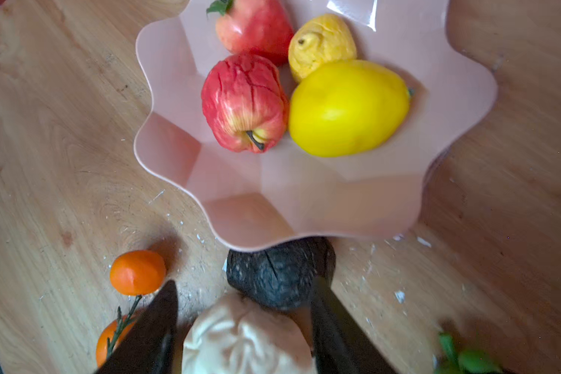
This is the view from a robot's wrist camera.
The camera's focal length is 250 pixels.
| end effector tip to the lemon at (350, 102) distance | 12.3 centimeters |
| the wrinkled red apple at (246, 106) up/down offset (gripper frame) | 3.6 centimeters up |
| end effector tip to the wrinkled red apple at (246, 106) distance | 11.1 centimeters |
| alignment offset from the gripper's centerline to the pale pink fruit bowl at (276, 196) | 2.3 centimeters to the right and 3.2 centimeters down |
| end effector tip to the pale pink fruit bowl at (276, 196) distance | 10.8 centimeters |
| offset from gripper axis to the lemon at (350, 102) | 6.6 centimeters to the right and 4.2 centimeters up |
